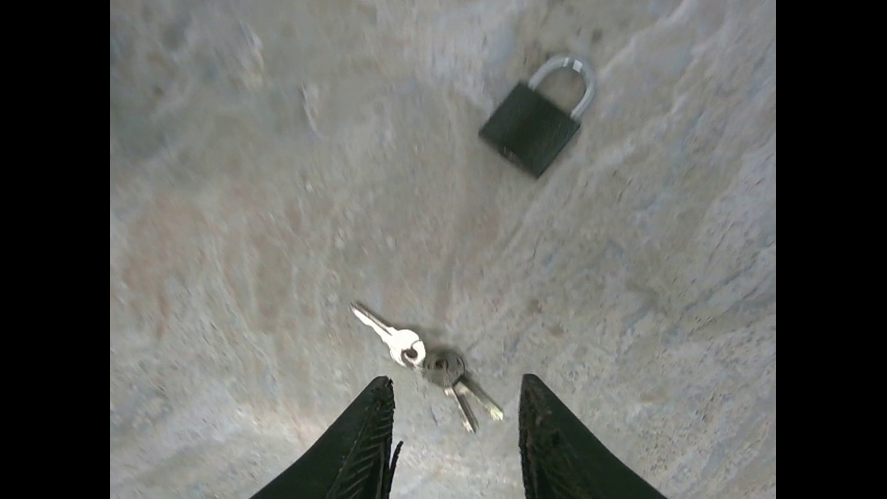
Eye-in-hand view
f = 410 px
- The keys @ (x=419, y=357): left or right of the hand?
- left
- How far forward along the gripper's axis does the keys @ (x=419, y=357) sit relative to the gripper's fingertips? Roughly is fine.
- 0.07 m
